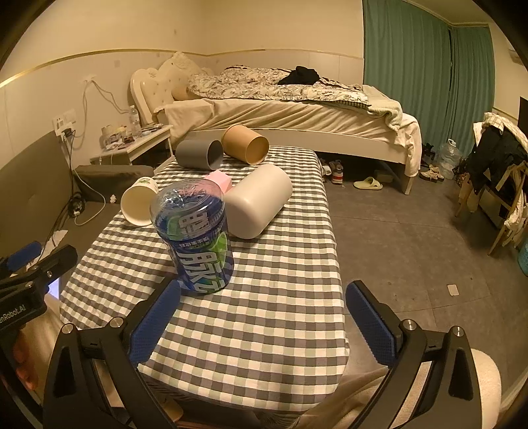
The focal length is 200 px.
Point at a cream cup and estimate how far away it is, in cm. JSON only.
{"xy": [257, 206], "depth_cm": 24.6}
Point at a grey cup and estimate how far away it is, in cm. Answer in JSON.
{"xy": [198, 154], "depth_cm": 41.3}
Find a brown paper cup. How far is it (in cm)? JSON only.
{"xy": [246, 144], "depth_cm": 41.7}
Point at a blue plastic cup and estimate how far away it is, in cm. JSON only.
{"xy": [195, 241], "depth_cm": 16.3}
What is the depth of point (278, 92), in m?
1.15
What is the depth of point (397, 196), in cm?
130.3
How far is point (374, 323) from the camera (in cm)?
7.2
